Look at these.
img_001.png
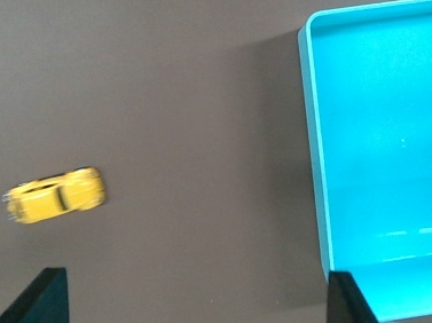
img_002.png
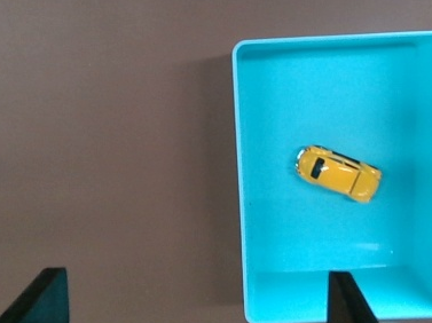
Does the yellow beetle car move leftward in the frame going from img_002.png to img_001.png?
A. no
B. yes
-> B. yes
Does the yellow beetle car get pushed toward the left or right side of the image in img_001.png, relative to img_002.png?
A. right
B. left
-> B. left
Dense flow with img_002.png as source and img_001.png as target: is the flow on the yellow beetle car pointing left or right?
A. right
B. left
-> B. left
